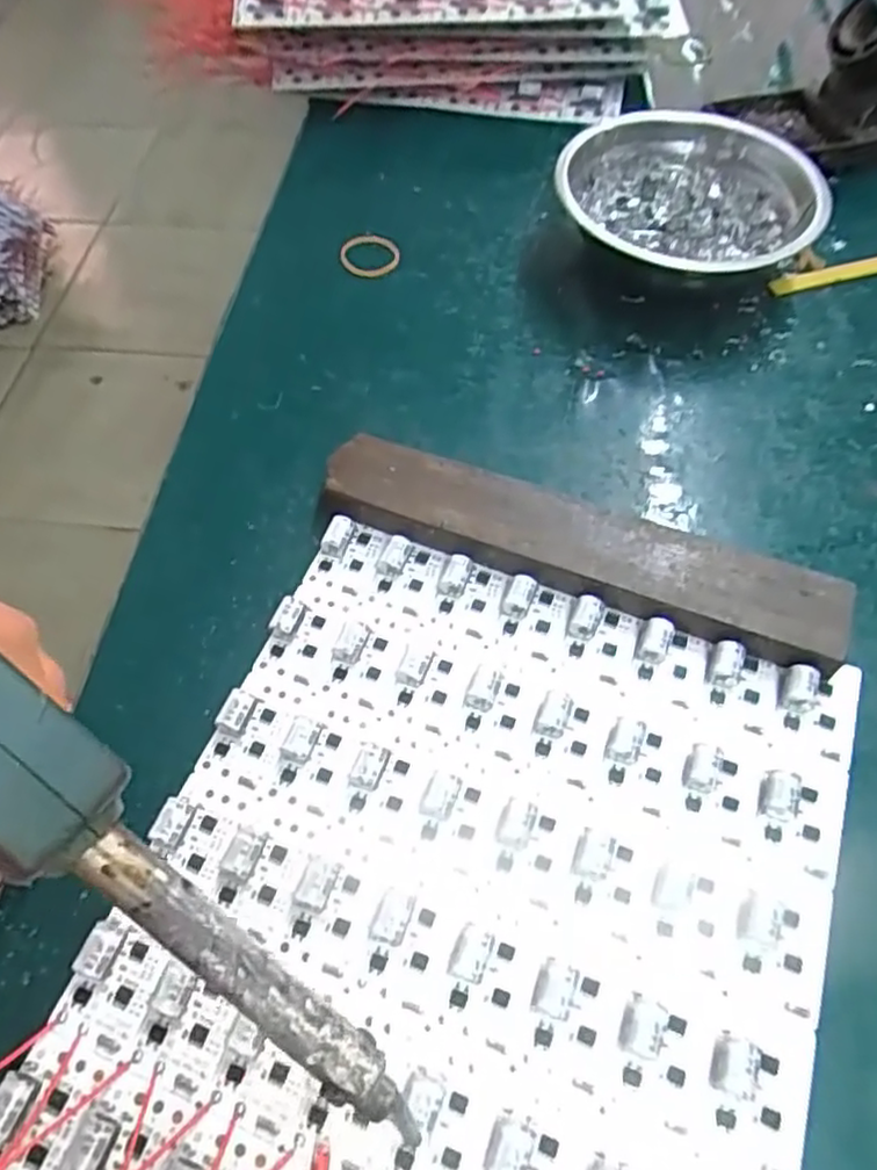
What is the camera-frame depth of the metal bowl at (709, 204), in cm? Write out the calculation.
Edge pixels: (558, 159), (828, 226)
Real size across the view ≈ 13.8 cm
Size in the image = sqrt((828 - 558)^2 + (226 - 159)^2) = 278 px
Focal length ≈ 750 px
Depth = focal length * real size / size in the image = 750 * 13.8 / 278 = 37.2 cm
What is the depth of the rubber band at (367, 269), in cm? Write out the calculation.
Edge pixels: (338, 256), (400, 256)
Real size across the view ≈ 3.2 cm
Size in the image = 400 - 338 = 62 px
Depth = focal length * real size / size in the image = 750 * 3.2 / 62 = 38.7 cm
